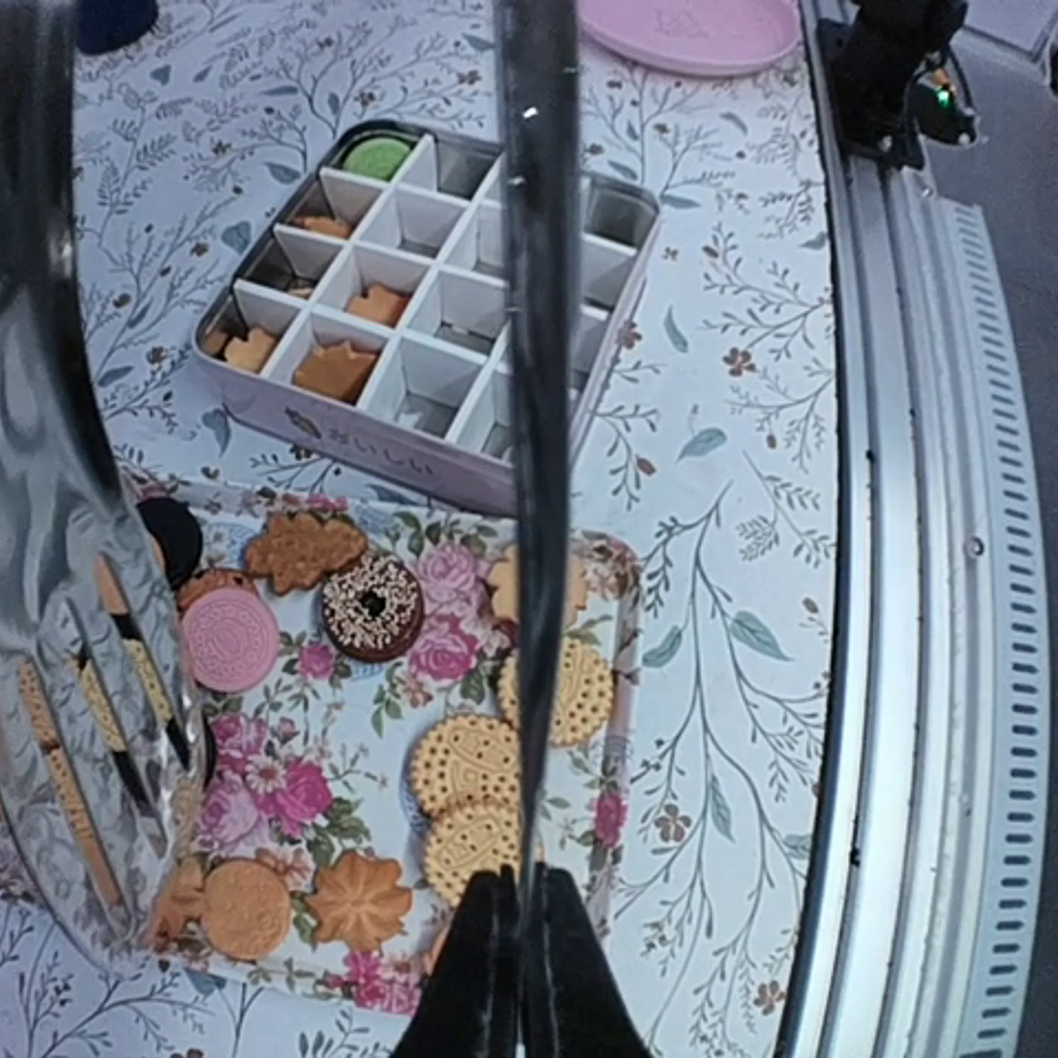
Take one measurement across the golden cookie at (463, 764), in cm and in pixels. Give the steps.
Actual size ≈ 3.4 cm
Edges: (463, 717), (463, 801)
Size in pixels = 801 - 717 = 84 px
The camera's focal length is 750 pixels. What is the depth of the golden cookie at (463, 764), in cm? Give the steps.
Distance = focal length · actual size / size in pixels = 750 · 3.4 / 84 = 30.4 cm
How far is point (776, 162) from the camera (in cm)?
45.5
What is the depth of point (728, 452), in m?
0.36
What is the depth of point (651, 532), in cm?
34.6
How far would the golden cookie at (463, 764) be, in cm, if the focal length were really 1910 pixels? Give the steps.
Distance = focal length · actual size / size in pixels = 1910 · 3.4 / 84 = 77.3 cm
